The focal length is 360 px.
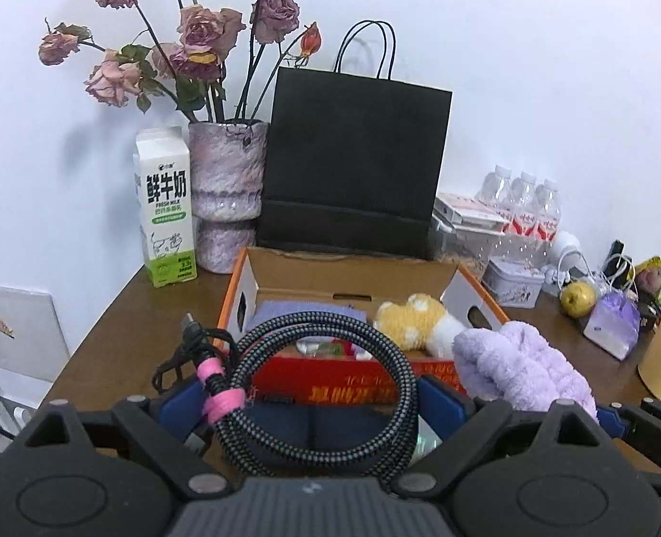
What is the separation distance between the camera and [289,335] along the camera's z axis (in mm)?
156

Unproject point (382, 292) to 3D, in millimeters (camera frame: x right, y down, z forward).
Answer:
(80, 37, 539)

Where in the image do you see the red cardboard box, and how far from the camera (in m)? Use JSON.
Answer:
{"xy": [355, 390], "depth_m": 0.321}

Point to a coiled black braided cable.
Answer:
[393, 356]

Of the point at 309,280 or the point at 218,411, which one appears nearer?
the point at 218,411

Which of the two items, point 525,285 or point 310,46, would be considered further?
point 525,285

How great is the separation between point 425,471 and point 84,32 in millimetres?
594

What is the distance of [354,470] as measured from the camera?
12.0 centimetres

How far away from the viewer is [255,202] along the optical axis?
1.709 feet

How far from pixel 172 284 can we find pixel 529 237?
644mm

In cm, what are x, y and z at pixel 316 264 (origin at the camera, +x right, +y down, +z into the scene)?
(-2.0, -0.6, 50.9)

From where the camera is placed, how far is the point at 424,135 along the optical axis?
0.472 metres

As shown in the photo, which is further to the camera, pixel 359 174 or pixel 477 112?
pixel 477 112

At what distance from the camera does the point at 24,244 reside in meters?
0.623

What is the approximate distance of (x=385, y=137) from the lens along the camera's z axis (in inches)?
18.98

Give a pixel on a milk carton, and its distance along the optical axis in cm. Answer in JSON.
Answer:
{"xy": [168, 212], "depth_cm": 46.7}

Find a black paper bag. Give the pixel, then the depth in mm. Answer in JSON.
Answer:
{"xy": [355, 165], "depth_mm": 502}

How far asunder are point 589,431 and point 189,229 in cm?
52.0

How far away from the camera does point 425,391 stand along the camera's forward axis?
13.5cm

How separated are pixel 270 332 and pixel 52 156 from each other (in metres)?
0.717

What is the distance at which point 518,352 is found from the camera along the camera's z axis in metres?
0.168
